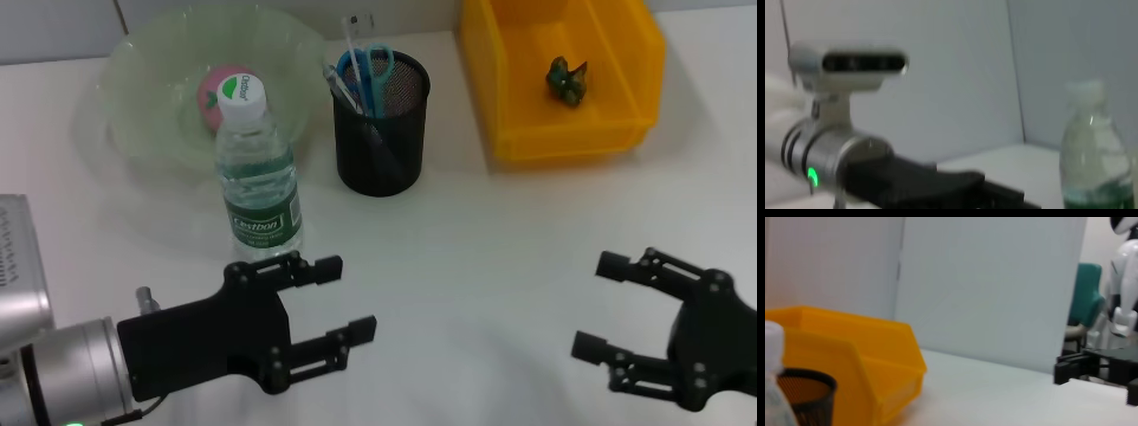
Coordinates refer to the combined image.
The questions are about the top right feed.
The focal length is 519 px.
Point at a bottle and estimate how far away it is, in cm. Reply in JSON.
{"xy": [1100, 195], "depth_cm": 41.8}
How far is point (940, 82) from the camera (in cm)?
96.0
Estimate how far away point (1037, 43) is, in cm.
95.5
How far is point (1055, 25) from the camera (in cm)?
89.9
